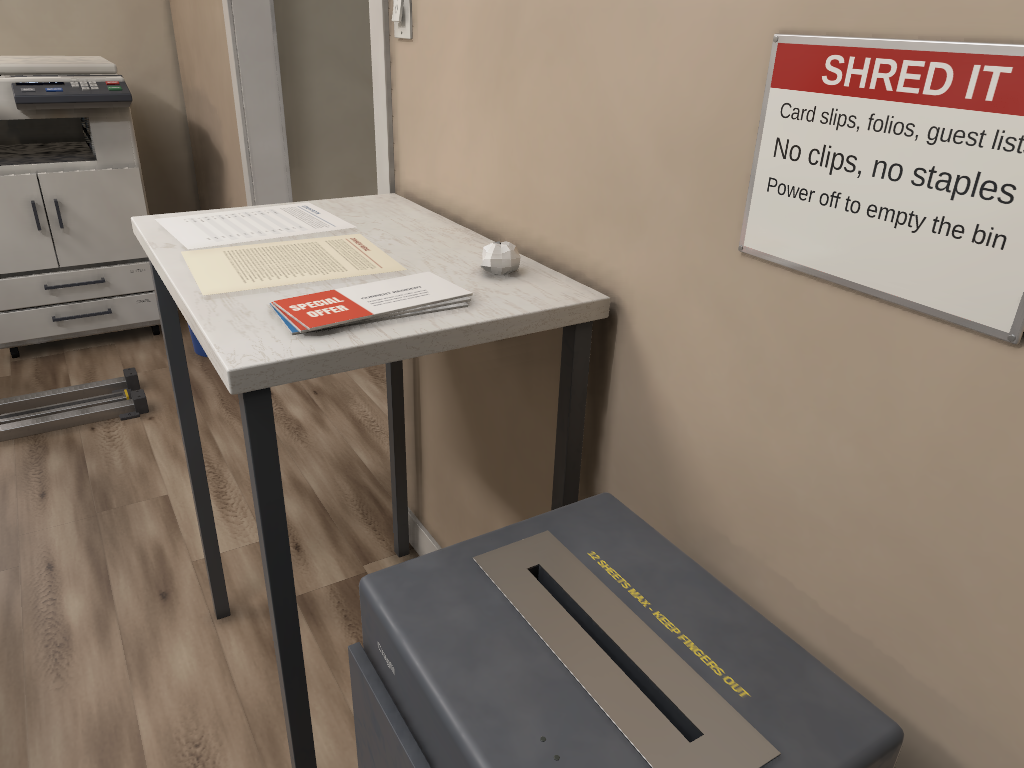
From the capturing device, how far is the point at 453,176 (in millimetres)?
1357

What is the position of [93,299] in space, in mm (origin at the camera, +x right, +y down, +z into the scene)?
(-1614, -326, 2903)

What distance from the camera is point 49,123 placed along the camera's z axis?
9.870 ft

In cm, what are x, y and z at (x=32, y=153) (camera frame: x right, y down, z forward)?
(-179.2, -86.1, 281.2)

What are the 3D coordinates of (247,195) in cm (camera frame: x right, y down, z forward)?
(-94.2, -67.2, 268.1)

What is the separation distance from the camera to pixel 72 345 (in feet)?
9.88

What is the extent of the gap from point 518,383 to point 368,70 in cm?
201.2

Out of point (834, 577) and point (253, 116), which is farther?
point (253, 116)

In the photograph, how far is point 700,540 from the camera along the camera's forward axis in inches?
38.66

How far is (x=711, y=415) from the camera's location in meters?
0.92

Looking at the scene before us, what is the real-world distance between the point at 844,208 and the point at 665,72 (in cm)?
28.7

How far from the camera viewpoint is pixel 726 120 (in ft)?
2.64

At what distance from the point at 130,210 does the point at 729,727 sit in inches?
113.87

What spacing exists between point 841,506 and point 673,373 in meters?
0.27

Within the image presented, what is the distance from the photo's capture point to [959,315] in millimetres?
631

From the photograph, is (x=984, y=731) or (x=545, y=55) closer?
(x=984, y=731)

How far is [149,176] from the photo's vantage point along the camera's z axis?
3.45 m

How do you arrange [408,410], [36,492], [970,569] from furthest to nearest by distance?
[36,492] > [408,410] > [970,569]

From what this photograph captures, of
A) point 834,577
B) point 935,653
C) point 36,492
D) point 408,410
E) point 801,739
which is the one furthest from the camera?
point 36,492

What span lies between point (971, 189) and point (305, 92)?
259.2 cm

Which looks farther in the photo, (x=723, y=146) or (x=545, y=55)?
(x=545, y=55)

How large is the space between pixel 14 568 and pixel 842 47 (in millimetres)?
2029

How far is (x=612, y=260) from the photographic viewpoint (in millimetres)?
1018
